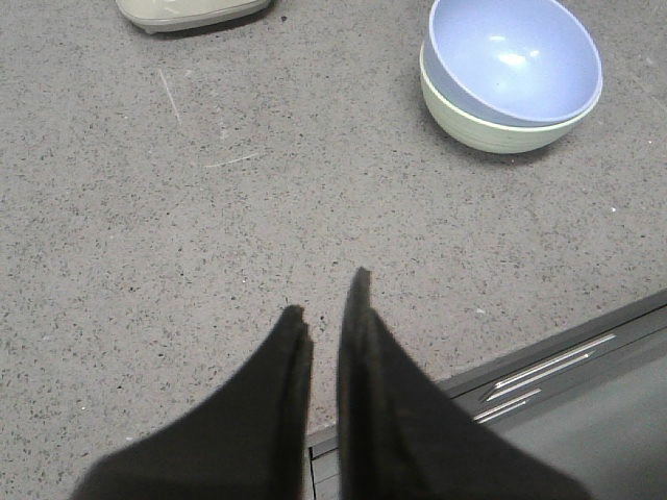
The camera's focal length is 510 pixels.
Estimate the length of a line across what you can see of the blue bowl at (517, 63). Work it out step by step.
True size ~ 13.2 cm
Edges: (424, 63), (600, 63)
Size in pixels = 600 - 424 = 176 px
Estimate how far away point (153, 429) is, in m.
0.294
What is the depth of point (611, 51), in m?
0.476
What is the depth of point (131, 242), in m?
0.360
